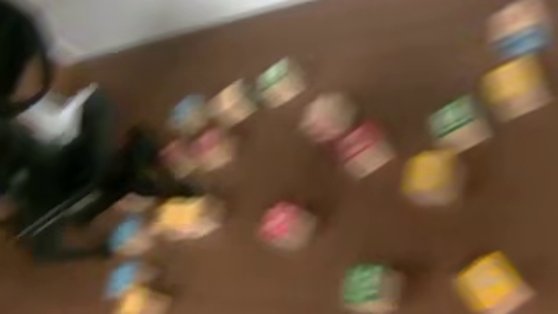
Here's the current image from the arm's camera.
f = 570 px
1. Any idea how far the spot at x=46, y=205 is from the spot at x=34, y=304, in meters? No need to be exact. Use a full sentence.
The distance from the spot at x=46, y=205 to the spot at x=34, y=304 is 0.44 m.
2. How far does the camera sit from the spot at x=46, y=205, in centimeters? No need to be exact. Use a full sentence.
Relative to the camera, the spot at x=46, y=205 sits at a depth of 42 cm.
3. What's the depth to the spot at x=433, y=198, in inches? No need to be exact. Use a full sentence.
From the viewpoint of this photo, the spot at x=433, y=198 is 18 in away.
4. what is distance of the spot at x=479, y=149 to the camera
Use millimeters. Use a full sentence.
The z-distance from the camera to the spot at x=479, y=149 is 473 mm.
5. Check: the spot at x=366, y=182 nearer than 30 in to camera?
yes
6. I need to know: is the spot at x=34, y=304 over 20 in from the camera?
yes
